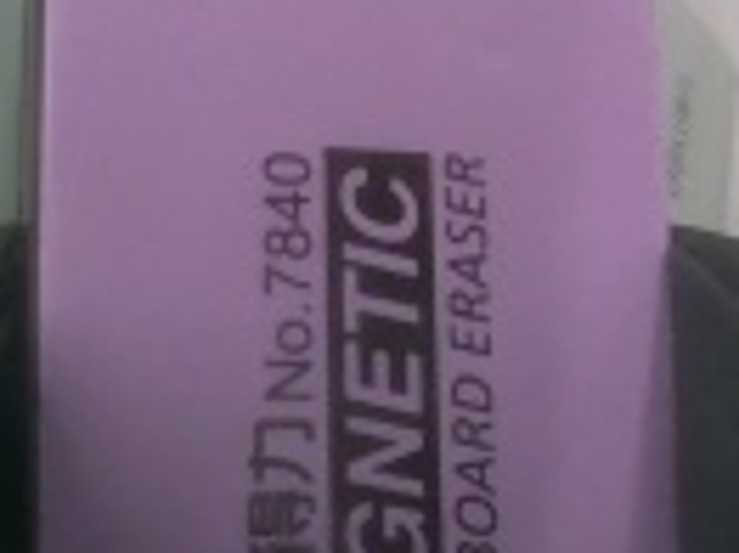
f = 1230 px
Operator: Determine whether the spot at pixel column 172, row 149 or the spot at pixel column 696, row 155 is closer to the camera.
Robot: The spot at pixel column 172, row 149.
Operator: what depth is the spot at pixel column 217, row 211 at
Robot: 3.2 inches.
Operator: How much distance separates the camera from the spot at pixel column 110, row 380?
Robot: 3.1 inches.
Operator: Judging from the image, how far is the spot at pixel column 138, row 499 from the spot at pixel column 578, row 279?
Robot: 1.3 inches.
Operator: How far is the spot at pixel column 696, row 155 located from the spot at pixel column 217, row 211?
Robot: 5.3 inches.
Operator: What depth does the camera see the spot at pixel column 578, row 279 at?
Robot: 3.5 inches.
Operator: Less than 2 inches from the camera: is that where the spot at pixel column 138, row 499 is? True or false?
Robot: False.
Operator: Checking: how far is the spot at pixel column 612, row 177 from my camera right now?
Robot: 3.5 inches.
